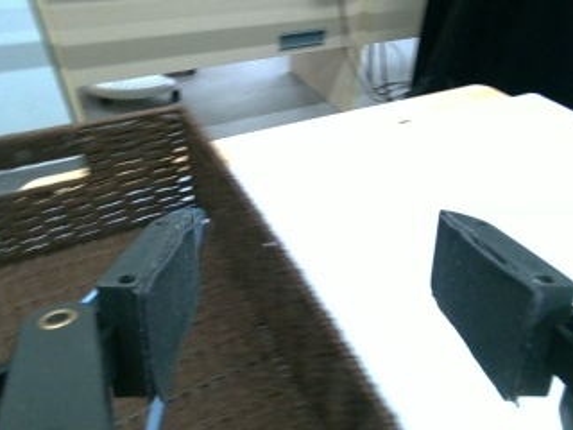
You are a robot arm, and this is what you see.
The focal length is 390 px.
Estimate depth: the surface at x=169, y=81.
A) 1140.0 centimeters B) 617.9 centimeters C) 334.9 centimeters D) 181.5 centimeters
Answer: D) 181.5 centimeters
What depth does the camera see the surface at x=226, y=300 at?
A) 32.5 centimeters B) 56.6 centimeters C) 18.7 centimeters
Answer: A) 32.5 centimeters
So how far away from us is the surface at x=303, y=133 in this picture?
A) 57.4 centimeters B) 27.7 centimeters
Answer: A) 57.4 centimeters
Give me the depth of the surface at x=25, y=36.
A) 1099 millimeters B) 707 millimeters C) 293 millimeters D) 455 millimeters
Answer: A) 1099 millimeters
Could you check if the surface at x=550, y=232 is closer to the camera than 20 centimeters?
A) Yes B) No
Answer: B) No
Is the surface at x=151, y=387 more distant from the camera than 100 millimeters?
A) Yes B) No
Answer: B) No
